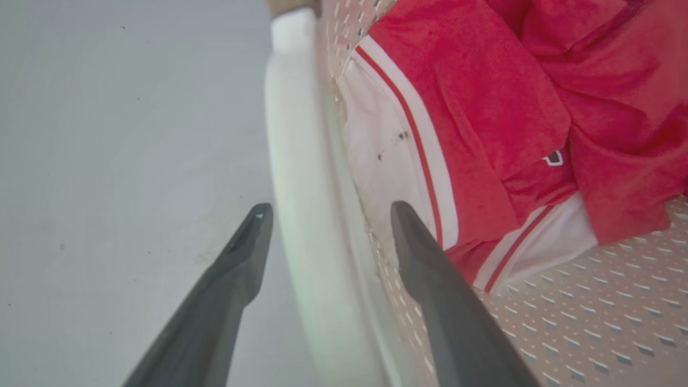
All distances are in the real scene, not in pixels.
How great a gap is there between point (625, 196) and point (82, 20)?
39.3 centimetres

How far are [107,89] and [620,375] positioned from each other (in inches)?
14.31

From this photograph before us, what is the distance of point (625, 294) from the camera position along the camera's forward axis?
17.6 cm

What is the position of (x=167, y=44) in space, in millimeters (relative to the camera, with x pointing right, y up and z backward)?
(-129, 110, -214)

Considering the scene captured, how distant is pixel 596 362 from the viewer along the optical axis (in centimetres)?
14.7

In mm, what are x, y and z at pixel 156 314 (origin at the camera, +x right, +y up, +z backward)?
(-154, -99, -241)

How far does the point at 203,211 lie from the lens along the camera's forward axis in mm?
230

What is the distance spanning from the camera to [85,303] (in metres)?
0.238

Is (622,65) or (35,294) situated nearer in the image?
(622,65)

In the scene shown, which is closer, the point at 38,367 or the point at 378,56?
the point at 378,56

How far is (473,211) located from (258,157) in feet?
0.519

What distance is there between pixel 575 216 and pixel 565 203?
0.038ft

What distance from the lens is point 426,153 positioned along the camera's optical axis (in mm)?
198

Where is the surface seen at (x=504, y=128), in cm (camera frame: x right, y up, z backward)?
(9.4, 3.8, -17.5)

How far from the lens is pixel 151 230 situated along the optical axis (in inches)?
9.10

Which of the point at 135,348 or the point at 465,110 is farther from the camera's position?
the point at 135,348

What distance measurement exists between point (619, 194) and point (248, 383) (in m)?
0.298

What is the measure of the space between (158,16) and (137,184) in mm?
127

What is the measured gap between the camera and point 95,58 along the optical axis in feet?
0.704

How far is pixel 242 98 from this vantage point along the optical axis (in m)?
0.222

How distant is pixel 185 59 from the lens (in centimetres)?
21.7
